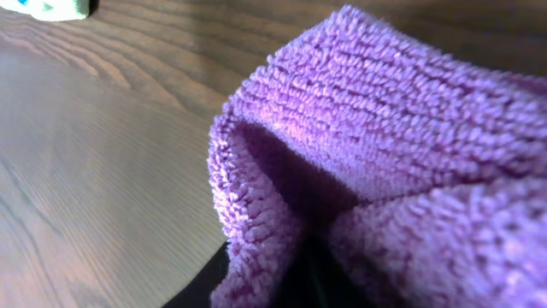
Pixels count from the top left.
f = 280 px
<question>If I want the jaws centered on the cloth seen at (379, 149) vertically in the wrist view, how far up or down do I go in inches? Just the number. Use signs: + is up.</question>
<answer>1.6</answer>
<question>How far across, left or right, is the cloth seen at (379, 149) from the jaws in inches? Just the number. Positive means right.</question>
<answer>1.1</answer>
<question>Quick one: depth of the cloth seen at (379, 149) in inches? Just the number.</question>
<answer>2.9</answer>
